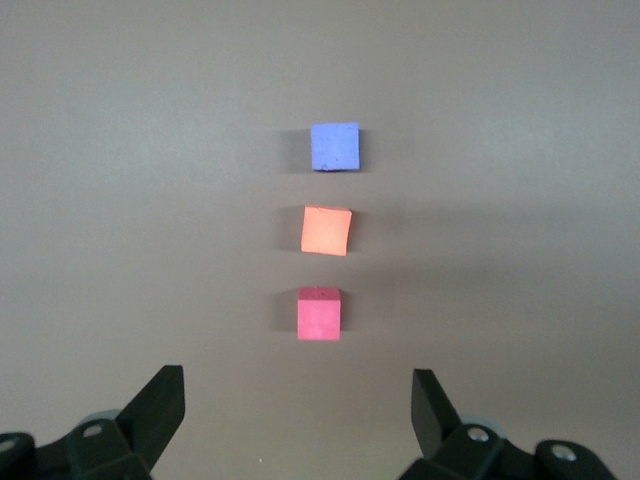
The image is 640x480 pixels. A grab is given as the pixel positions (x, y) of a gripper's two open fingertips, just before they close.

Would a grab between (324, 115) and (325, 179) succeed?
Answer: Yes

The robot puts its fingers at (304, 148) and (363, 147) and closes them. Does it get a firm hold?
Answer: Yes

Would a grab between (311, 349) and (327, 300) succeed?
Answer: No

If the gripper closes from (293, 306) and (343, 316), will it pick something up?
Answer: Yes

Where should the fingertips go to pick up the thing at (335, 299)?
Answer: [[292, 311], [345, 311]]

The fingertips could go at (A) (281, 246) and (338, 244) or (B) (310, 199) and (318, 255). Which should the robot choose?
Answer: B

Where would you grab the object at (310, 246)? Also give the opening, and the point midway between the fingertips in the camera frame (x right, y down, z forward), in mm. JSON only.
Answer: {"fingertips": [[296, 225], [353, 231]], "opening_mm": 83, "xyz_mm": [2, -23, 560]}

